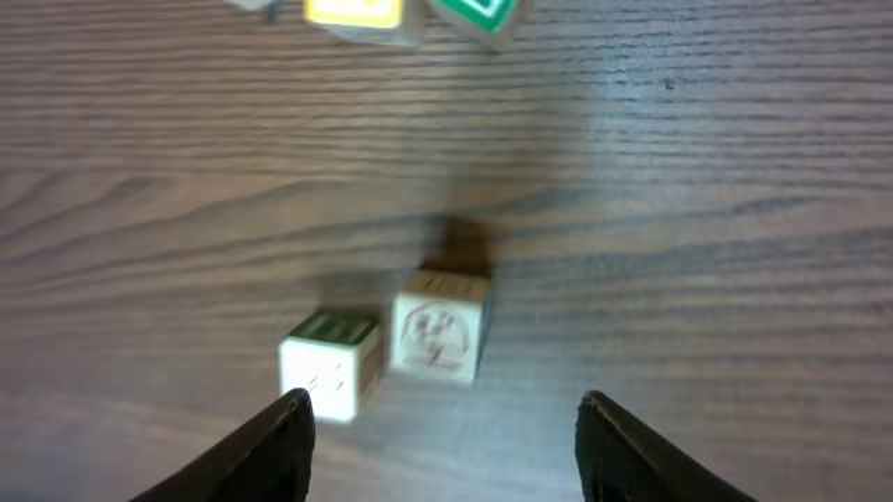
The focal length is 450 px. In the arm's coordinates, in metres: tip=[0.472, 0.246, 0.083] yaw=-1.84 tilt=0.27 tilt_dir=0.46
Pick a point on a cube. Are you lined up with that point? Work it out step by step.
Cube: pixel (370, 21)
Spot straight below the gripper: (474, 317)
Offset right in the image ≈ -0.034 m
Offset up in the image ≈ 0.091 m
Image right, in the arm's axes = (cos(yaw), sin(yaw)) = (cos(-1.84), sin(-1.84)) = (-0.266, -0.964)
Image up, in the arm's axes = (-sin(yaw), cos(yaw)) = (0.964, -0.266)
Move = offset right * image right + offset up * image up = -0.034 * (-0.266, -0.964) + 0.091 * (0.964, -0.266) = (0.097, 0.009) m
Target = tip + move = (0.472, 0.246) + (0.097, 0.009) = (0.569, 0.255) m
Distance to move = sqrt(0.097^2 + 0.009^2) = 0.097 m
Lined up (within 0.02 m)? 0.097 >= 0.02, so no
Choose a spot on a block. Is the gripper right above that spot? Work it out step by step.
Block: pixel (329, 349)
Spot straight below the gripper: (474, 317)
Offset right in the image ≈ -0.053 m
Offset up in the image ≈ -0.019 m
Image right, in the arm's axes = (cos(yaw), sin(yaw)) = (cos(-1.84), sin(-1.84)) = (-0.266, -0.964)
Image up, in the arm's axes = (-sin(yaw), cos(yaw)) = (0.964, -0.266)
Move = offset right * image right + offset up * image up = -0.053 * (-0.266, -0.964) + (-0.019) * (0.964, -0.266) = (-0.004, 0.056) m
Target = tip + move = (0.472, 0.246) + (-0.004, 0.056) = (0.468, 0.302) m
Distance to move = sqrt((-0.004)^2 + 0.056^2) = 0.056 m
Lined up (within 0.02 m)? 0.056 >= 0.02, so no
